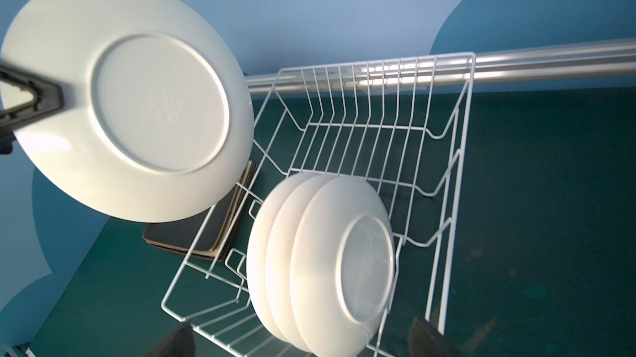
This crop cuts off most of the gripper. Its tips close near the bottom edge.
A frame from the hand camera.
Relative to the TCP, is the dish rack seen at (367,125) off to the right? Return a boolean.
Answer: True
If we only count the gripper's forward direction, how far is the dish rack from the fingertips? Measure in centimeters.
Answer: 42.2
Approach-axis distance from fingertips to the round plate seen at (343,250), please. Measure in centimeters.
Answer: 13.6
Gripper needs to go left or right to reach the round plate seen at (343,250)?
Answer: right
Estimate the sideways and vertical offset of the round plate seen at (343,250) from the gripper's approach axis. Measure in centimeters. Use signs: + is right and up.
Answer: 4.7, -6.6
